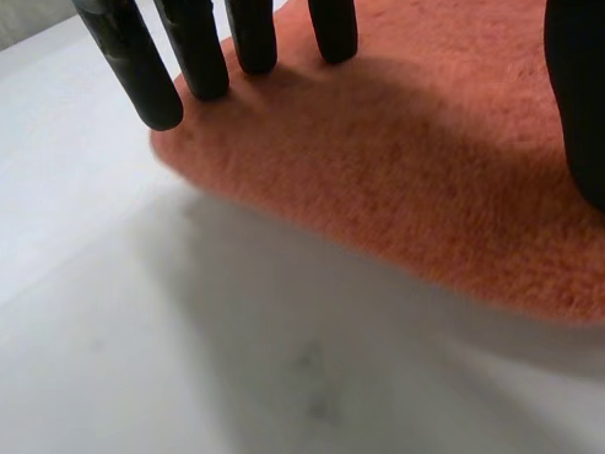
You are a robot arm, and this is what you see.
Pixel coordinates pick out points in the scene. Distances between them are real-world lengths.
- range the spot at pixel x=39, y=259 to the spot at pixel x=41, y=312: 3.4 centimetres
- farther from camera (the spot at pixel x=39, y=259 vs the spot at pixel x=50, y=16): The spot at pixel x=50, y=16
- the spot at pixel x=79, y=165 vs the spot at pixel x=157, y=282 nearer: The spot at pixel x=157, y=282
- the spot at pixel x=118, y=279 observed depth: 20.4 centimetres
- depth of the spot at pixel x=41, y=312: 20.2 centimetres
